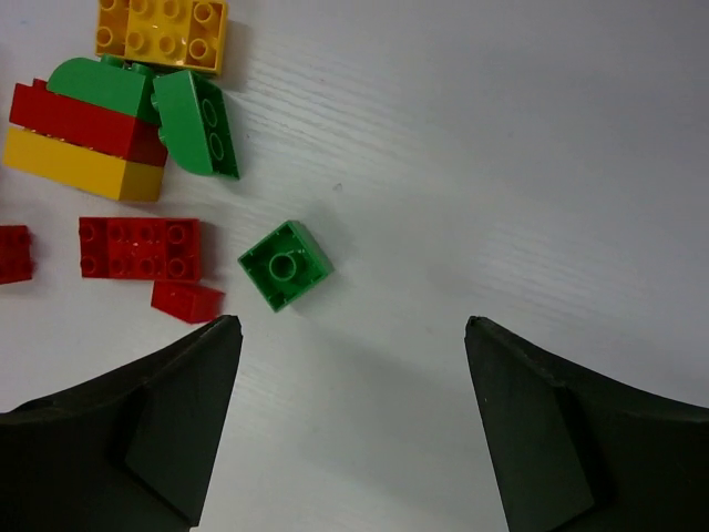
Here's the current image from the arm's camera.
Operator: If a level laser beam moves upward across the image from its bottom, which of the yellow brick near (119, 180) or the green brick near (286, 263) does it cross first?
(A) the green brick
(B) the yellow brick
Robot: (A) the green brick
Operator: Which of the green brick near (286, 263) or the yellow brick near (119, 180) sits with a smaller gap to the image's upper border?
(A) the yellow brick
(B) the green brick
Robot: (A) the yellow brick
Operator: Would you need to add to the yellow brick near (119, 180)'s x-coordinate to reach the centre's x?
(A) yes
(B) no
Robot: (A) yes
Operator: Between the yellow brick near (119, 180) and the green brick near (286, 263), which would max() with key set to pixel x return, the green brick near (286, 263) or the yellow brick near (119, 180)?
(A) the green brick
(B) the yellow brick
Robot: (A) the green brick
